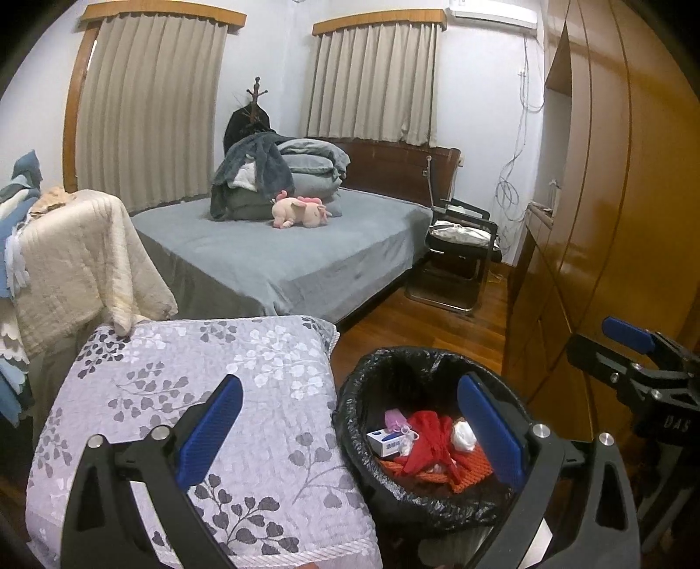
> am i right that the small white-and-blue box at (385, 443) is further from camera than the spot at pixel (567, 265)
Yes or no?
No.
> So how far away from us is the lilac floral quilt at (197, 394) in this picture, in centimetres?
37.7 centimetres.
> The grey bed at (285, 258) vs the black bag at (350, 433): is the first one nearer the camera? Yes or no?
No.
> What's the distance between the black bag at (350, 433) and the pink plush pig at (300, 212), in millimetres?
1198 millimetres.
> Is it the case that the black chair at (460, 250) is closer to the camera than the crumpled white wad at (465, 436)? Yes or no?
No.
